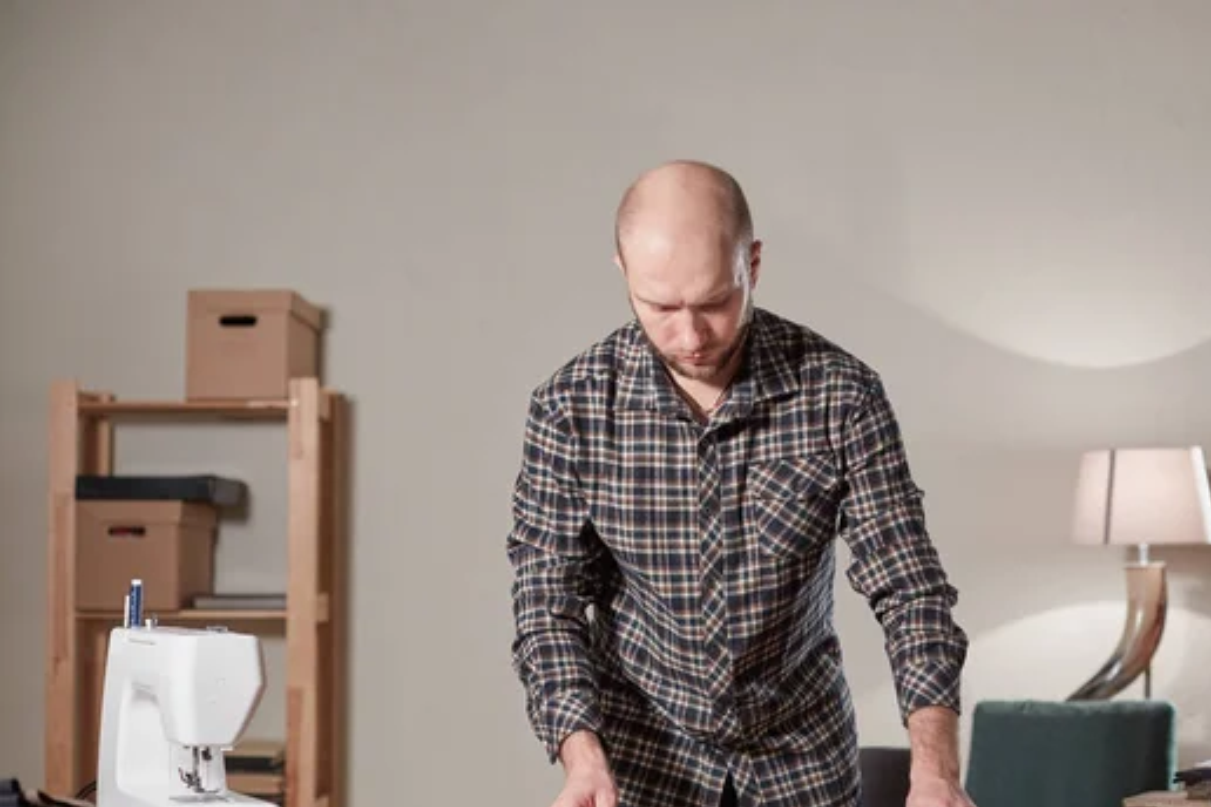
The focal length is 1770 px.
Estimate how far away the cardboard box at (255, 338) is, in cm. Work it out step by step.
Edge pixels: (186, 345), (320, 345)
Actual span: about 31.6 cm
Apparent span = 320 - 186 = 134 px
Depth = focal length * actual span / apparent span = 1770 * 31.6 / 134 = 417.4 cm
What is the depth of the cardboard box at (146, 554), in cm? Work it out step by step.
Edge pixels: (75, 556), (214, 556)
Actual span: about 32.6 cm
Apparent span = 214 - 75 = 139 px
Depth = focal length * actual span / apparent span = 1770 * 32.6 / 139 = 415.1 cm
